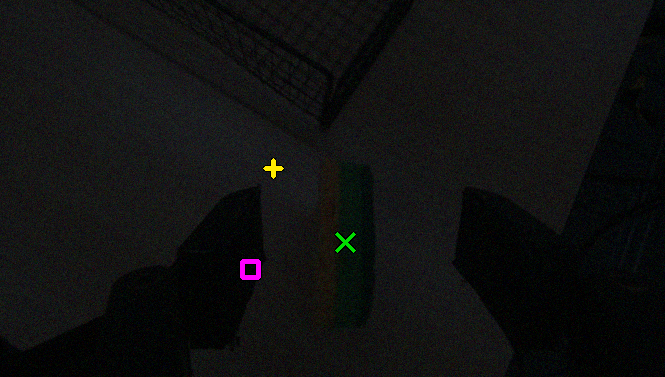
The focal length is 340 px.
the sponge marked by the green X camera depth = 0.155 metres
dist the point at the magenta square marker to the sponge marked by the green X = 0.073 metres
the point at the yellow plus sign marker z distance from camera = 0.253 metres
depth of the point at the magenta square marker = 0.088 metres
